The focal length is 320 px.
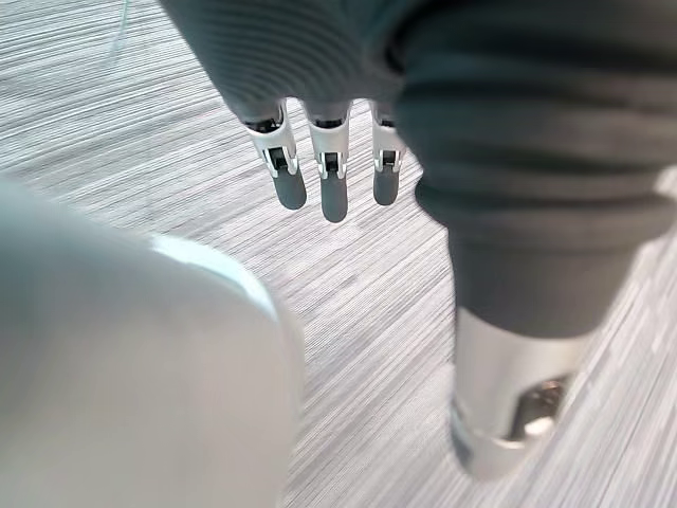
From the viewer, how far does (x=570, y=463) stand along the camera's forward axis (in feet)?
2.658

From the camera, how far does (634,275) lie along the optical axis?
1.149m

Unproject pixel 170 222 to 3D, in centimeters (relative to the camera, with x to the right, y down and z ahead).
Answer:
(-27.0, -6.2, 48.8)

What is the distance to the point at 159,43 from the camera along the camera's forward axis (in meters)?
0.524

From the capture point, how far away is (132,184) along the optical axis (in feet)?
1.556

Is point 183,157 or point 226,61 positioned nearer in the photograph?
point 226,61

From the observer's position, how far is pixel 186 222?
1.635ft

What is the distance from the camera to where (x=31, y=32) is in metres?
0.445

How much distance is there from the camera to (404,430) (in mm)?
609

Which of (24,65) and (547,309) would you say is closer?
(547,309)

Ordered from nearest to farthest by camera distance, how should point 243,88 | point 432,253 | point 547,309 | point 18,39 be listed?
point 547,309 < point 243,88 < point 18,39 < point 432,253

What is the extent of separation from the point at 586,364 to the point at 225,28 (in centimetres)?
115.6

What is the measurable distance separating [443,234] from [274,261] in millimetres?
404

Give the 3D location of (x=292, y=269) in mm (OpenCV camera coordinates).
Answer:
(-96, 11, 562)

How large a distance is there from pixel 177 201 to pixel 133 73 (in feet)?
0.698

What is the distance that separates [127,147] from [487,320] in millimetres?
577

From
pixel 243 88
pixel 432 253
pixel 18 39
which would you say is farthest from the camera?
pixel 432 253

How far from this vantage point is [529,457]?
0.746 meters

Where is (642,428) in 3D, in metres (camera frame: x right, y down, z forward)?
(0.949, 0.529, 1.006)

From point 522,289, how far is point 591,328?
0.017m

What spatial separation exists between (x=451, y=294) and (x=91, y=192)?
67.7cm

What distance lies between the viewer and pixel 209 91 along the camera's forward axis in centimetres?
54.7

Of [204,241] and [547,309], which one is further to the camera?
[204,241]
